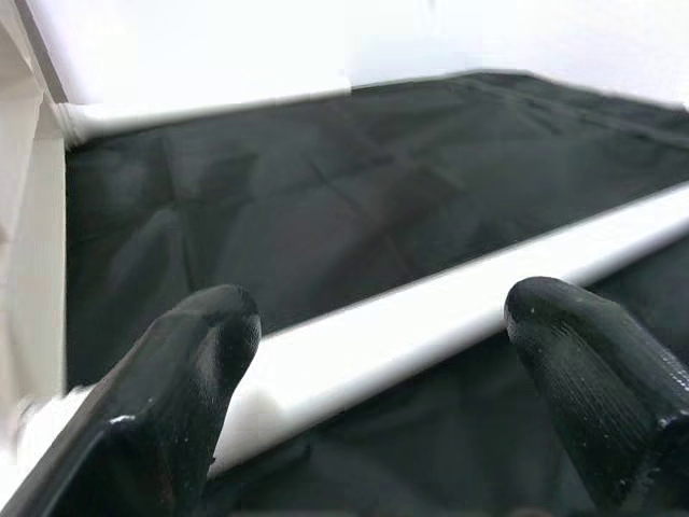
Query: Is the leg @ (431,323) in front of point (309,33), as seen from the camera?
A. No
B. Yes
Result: B
